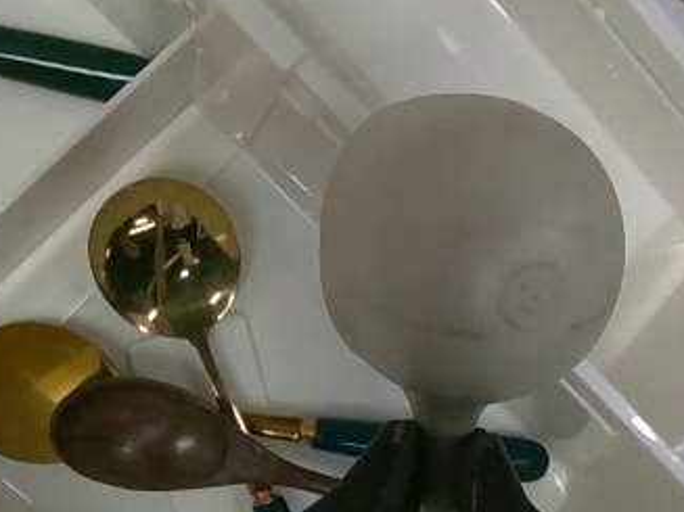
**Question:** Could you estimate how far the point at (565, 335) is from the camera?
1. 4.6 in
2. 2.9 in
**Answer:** 1

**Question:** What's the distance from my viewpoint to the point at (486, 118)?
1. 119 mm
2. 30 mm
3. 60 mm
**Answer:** 1

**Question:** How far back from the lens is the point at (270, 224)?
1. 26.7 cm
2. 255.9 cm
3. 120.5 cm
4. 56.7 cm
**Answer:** 1

